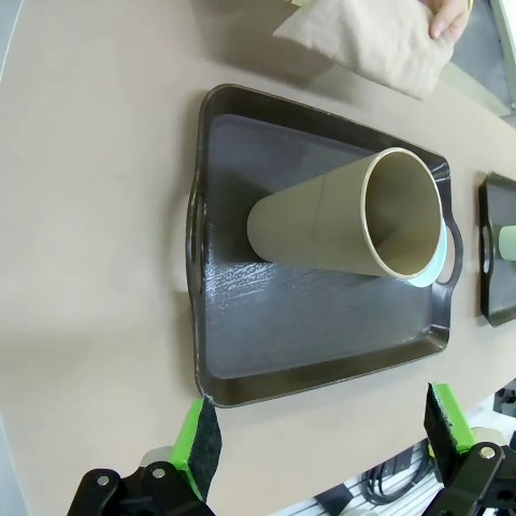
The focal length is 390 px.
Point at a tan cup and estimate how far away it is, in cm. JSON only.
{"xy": [390, 217], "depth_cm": 30.5}
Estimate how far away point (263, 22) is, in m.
0.368
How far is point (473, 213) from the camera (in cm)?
64.4
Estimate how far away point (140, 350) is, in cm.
29.8
